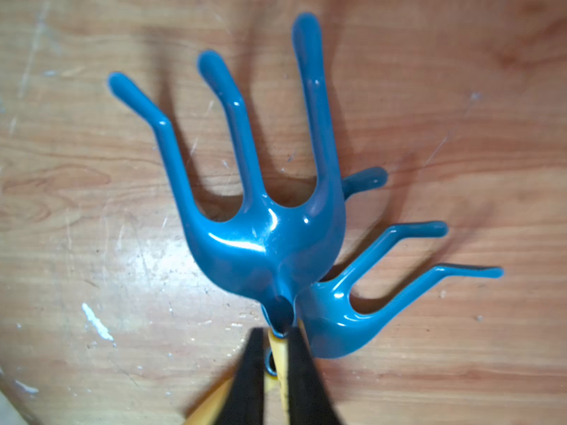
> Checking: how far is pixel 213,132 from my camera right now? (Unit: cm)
10.0
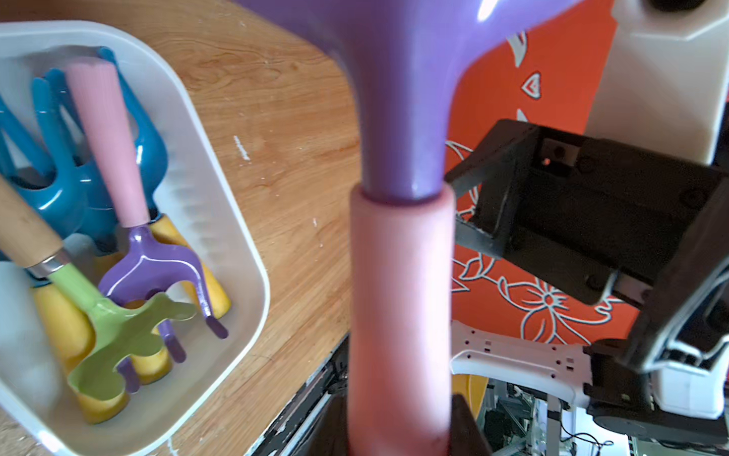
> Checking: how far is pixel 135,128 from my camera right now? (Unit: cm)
25.8
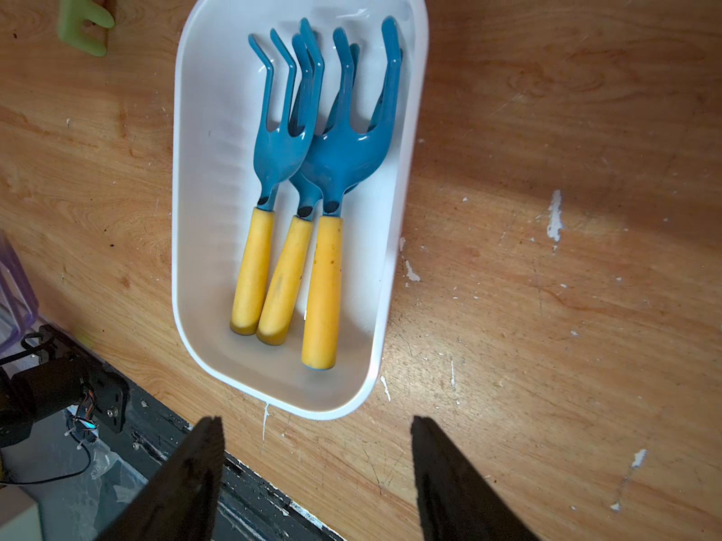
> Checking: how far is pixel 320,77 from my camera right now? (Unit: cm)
19.8
